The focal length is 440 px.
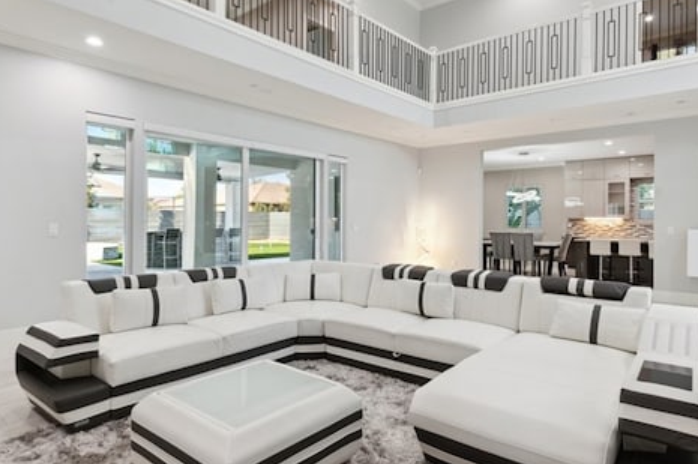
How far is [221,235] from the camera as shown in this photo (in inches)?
239

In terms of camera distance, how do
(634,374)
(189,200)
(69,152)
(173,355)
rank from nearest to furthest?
(634,374) → (173,355) → (69,152) → (189,200)

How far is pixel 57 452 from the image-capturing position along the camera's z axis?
246 centimetres

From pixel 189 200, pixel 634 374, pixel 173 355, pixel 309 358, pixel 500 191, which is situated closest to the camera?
pixel 634 374

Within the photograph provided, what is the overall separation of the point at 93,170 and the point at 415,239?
20.0 ft

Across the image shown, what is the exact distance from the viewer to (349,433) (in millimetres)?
2204

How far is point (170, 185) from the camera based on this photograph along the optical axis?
5.54 metres

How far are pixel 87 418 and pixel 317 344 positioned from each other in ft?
5.83

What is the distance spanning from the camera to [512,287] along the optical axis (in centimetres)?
349

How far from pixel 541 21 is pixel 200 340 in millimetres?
7720

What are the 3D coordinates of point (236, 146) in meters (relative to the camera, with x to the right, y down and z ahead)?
(-1.54, -1.19, 6.13)

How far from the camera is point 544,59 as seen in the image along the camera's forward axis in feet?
23.8

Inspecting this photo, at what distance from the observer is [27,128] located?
173 inches

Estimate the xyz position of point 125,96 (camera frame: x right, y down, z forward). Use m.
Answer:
(-2.50, -1.52, 5.00)

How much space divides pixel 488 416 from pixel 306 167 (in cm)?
579

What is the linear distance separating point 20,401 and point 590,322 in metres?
3.86

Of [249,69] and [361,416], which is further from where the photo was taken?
[249,69]

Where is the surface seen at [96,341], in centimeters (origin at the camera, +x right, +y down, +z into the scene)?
(-156, 67, 287)

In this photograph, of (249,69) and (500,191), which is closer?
(249,69)

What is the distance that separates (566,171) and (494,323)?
8.45 metres

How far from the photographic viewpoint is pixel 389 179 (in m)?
8.60

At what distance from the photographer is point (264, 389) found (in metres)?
2.34

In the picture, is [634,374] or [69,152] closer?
[634,374]
